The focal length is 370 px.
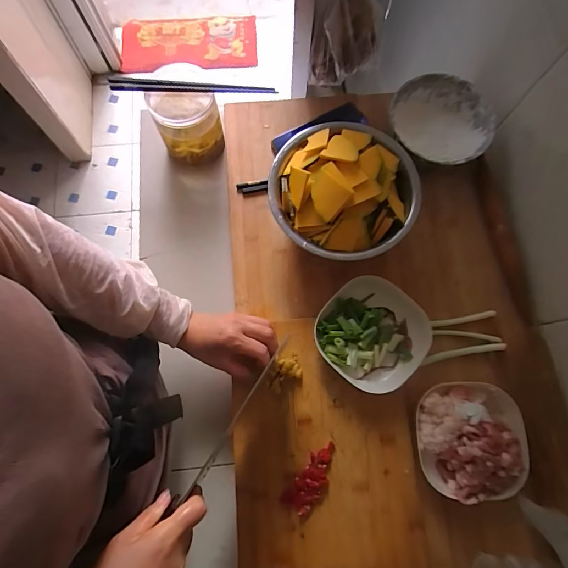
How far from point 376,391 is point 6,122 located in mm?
1650

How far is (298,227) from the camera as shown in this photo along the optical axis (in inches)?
19.92

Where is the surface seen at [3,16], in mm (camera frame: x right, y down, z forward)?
(-921, -878, 1212)

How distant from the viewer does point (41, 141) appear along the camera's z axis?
1.45 meters

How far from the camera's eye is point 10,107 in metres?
1.35

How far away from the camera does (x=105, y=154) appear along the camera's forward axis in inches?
59.91

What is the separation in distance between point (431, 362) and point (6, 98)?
1.63 metres

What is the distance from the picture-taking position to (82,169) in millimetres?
1506

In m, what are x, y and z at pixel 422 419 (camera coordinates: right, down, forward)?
(0.187, 0.184, 0.500)

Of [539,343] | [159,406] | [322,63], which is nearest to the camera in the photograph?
[159,406]

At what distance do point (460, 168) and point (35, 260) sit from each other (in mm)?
575

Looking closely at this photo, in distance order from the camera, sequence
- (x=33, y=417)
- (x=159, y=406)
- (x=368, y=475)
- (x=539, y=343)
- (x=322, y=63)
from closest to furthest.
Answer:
(x=33, y=417) < (x=159, y=406) < (x=368, y=475) < (x=539, y=343) < (x=322, y=63)

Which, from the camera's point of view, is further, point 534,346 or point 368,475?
point 534,346

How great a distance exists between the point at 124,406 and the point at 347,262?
14.10 inches

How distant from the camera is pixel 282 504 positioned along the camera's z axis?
47.2cm

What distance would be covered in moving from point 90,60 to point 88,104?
0.555ft

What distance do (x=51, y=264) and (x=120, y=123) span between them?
4.686ft

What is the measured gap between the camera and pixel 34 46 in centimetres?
130.8

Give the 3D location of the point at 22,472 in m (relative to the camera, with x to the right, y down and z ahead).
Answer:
(-0.153, 0.110, 0.216)

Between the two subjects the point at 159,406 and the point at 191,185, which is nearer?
the point at 159,406

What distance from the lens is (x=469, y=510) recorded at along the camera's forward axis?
48.4 centimetres

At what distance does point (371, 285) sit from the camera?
1.748 ft

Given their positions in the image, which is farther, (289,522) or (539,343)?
(539,343)
